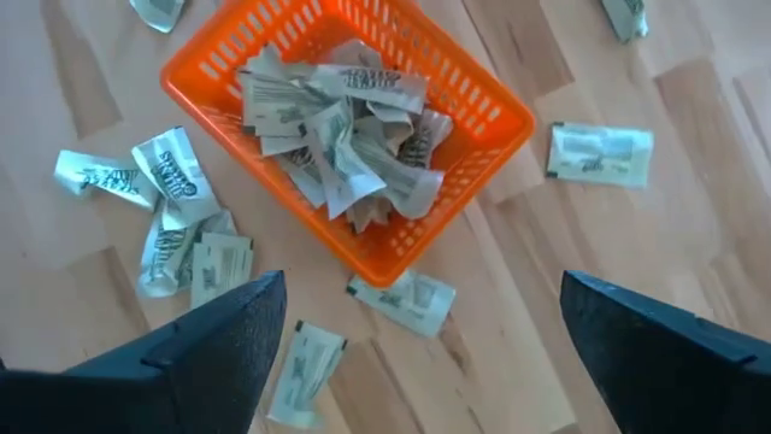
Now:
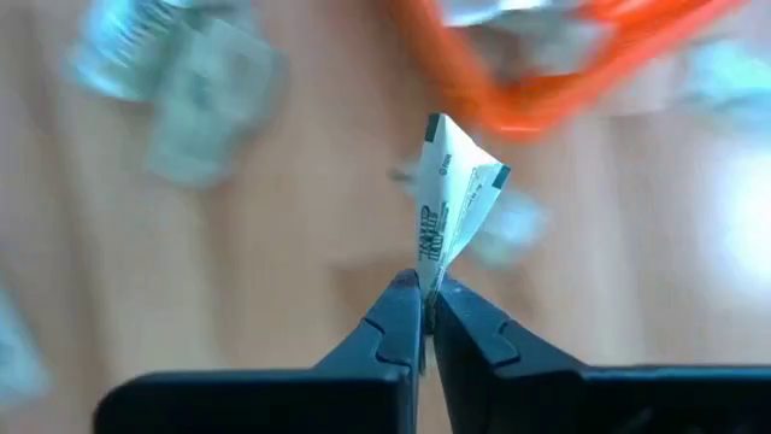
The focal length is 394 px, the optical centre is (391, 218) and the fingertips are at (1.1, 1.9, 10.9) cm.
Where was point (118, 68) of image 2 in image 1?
[160, 279]
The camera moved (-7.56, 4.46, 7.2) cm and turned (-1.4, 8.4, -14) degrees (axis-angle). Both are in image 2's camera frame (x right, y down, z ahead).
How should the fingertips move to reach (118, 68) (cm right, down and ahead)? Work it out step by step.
In image 1: (160, 279)
Lens distortion: small
Without the rotation = (160, 279) rotated by (1.4, -8.4, 14) degrees = (67, 204)
Parallax in y = 204 − 68 = 136 px
Pixels from centre = 204 − 218 = -14 px
Depth = (focal length × move down − pixels from centre × move ahead) / parallax = (394 × 4.46 − (-14) × 7.2) / 136 = (1757.24 − (-100.8)) / 136 = 1858.04 / 136 = 13.7 cm
Right of the camera ≈ -9.7 cm
Down from the camera ≈ -5.3 cm
From the fingertips = (right, down, depth) − fingertips = (-9.7, -5.3, 13.7) − (1.1, 1.9, 10.9) = (-10.8, -7.2, 2.8) cm
Would the fingertips close on that exact spot? no
